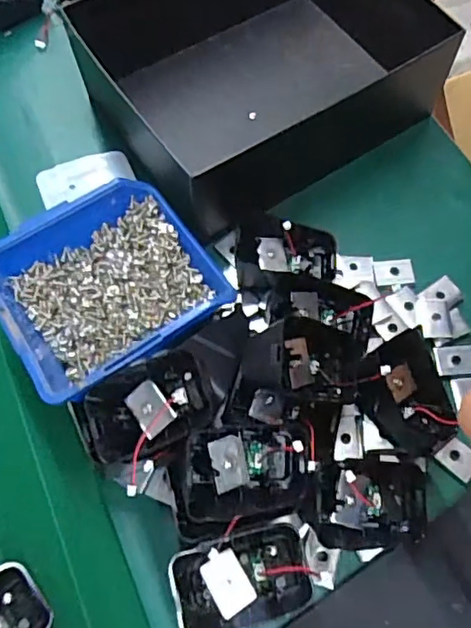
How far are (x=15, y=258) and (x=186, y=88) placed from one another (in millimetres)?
207

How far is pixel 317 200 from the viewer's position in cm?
42.7

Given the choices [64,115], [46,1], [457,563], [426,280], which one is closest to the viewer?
[457,563]

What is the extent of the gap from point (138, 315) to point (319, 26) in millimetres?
331

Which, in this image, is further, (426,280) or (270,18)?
(270,18)

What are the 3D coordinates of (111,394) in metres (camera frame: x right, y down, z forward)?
(-0.068, 0.043, 0.321)

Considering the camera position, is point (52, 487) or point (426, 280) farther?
point (426, 280)

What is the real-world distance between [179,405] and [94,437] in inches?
1.90

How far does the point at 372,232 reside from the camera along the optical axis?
417 millimetres

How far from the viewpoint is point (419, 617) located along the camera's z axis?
31.6cm

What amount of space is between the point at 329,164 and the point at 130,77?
0.18 metres

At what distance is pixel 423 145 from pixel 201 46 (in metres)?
0.21

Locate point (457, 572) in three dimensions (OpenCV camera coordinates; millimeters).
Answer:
(124, 143, 326)

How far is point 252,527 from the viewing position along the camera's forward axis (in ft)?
1.01

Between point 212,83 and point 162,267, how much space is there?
19.7 cm

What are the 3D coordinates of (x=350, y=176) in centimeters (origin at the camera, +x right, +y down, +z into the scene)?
(9.1, -10.8, 44.1)

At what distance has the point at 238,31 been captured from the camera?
19.60 inches

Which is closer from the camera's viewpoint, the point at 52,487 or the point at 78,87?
the point at 52,487

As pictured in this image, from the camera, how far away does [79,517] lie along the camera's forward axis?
36.0 centimetres

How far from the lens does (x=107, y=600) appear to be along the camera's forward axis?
1.122ft

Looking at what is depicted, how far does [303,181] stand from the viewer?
1.510 feet

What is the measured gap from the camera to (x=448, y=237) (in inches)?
16.56

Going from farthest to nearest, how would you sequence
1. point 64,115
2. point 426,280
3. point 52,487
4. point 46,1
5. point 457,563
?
point 46,1 > point 64,115 > point 426,280 > point 52,487 > point 457,563
